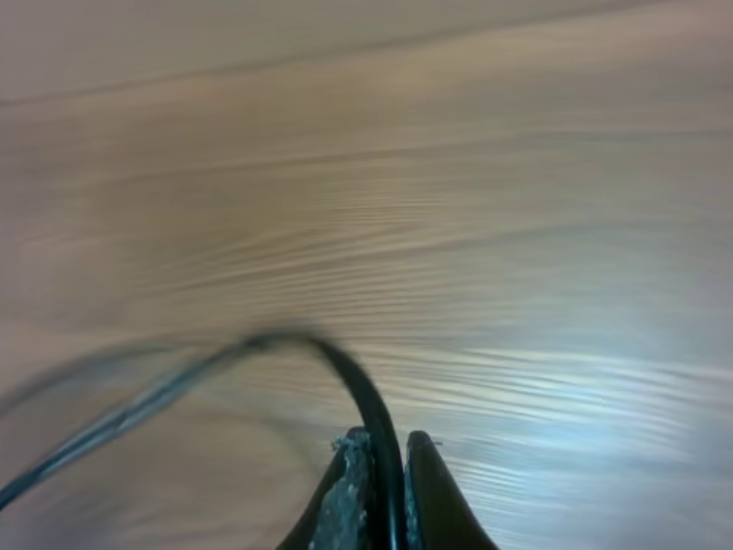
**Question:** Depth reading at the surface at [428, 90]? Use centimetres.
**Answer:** Roughly 54.5 cm

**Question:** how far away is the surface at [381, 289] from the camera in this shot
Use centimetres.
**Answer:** Roughly 46.9 cm

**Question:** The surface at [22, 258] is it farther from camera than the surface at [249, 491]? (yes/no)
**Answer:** Yes

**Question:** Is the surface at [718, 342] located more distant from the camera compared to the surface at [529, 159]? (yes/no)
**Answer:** No

